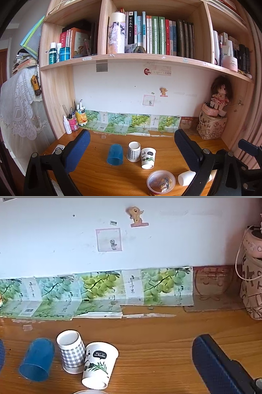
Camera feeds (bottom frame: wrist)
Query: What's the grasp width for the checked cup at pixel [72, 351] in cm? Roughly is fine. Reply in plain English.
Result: About 6 cm, judging by the image.
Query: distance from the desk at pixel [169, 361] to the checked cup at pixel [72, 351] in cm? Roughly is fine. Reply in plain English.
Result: I'd say 21 cm.
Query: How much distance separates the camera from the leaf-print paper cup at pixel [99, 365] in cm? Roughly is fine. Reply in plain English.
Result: Maybe 42 cm.
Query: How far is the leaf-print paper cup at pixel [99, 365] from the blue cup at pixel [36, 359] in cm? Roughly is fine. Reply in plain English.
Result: They're about 15 cm apart.
